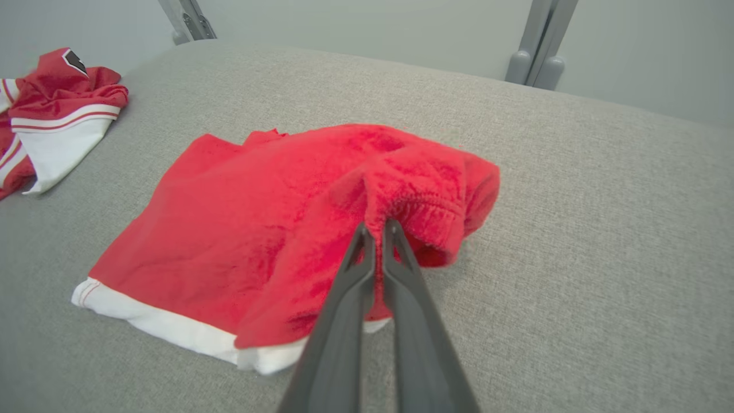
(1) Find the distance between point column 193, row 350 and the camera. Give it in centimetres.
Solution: 18.6 cm from the camera.
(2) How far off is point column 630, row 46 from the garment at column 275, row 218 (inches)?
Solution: approx 27.2 in
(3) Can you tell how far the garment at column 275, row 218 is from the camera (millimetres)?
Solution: It's 169 mm away.
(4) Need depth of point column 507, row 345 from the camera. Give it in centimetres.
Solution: It's 16.8 cm away.
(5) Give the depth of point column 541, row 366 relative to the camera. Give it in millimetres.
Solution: The depth is 160 mm.
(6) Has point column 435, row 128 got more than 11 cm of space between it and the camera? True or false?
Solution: True.
